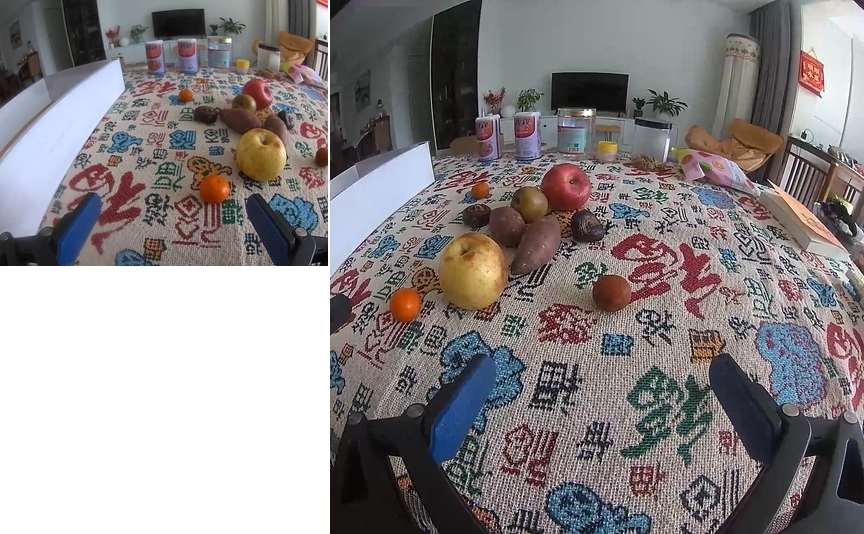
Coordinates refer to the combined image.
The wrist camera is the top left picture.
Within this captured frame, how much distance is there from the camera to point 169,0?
2296 mm

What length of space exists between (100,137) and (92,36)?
3.266 m

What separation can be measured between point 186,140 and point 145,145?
6.6cm

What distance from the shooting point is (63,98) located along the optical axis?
0.779ft

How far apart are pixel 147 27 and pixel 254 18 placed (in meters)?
1.821

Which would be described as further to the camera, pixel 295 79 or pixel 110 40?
pixel 110 40

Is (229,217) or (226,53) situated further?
(226,53)

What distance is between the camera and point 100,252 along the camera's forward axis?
0.462 ft

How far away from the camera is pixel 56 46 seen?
11.444 ft

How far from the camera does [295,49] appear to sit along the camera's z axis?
1.608 m

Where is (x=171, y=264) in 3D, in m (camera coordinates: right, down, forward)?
(0.006, 0.121, 0.129)

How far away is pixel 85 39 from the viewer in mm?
2773

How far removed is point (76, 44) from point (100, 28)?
0.669m

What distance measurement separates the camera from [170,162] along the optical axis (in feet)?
0.792

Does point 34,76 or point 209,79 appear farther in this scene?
point 34,76

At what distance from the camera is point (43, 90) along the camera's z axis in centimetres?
48.3

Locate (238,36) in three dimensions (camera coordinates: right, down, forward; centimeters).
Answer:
(120.8, -162.9, 239.8)
